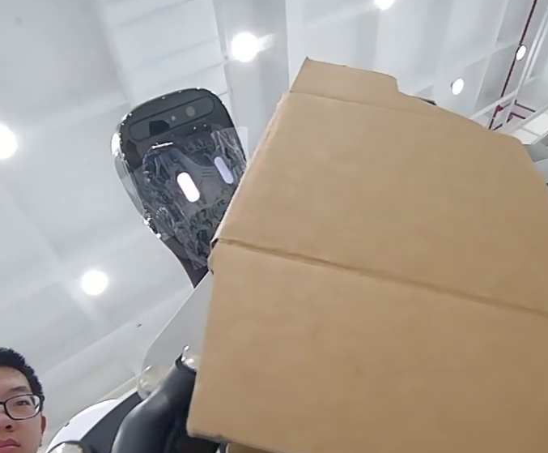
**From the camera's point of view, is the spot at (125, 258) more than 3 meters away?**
yes

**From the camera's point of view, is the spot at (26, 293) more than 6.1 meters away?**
no

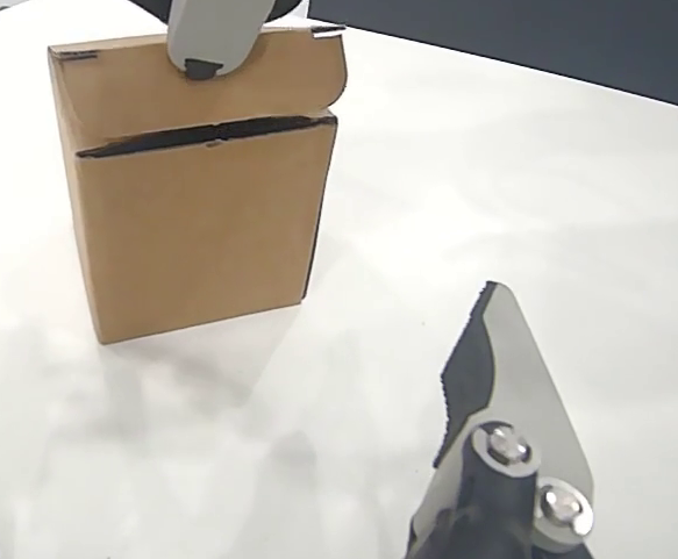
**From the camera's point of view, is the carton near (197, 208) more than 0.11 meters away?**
yes

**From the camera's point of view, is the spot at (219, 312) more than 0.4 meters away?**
no

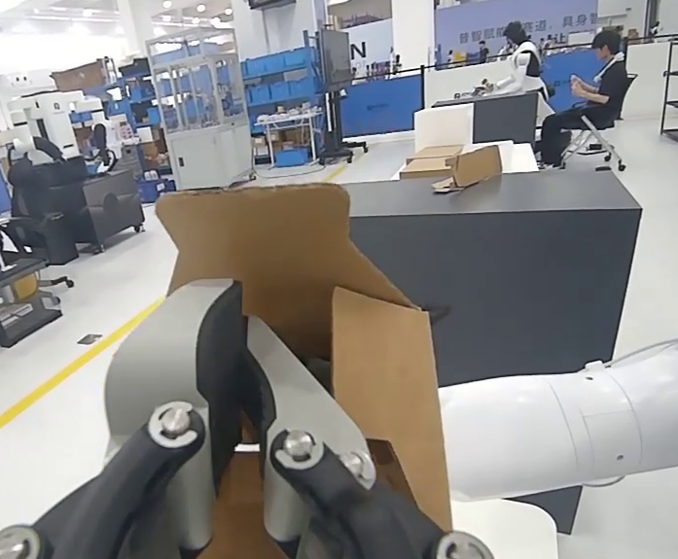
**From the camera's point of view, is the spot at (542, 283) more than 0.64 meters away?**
yes

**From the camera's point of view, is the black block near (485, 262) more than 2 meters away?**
no

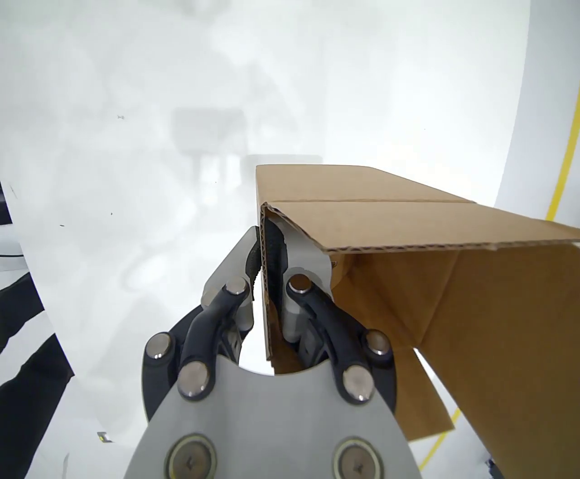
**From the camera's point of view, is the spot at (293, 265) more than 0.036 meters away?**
yes

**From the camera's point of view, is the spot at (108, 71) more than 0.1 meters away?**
yes

